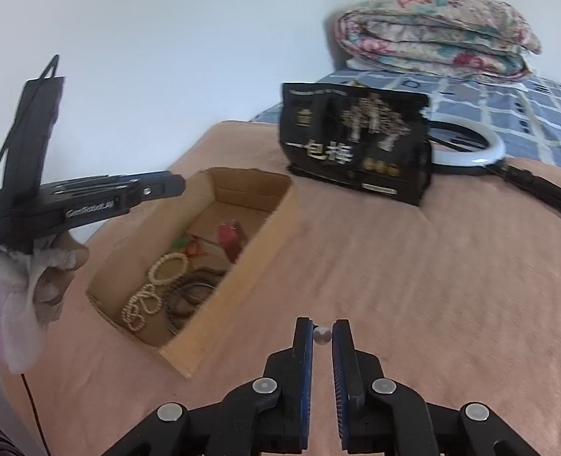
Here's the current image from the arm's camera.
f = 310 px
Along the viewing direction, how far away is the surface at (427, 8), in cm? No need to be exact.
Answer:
Around 74 centimetres.
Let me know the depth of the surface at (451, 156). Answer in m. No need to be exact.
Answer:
Roughly 0.40 metres from the viewpoint.
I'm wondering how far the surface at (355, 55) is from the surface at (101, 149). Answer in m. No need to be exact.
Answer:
About 0.95 metres, straight-line.
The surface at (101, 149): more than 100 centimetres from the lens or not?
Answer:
No
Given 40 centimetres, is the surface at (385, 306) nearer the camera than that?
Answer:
Yes
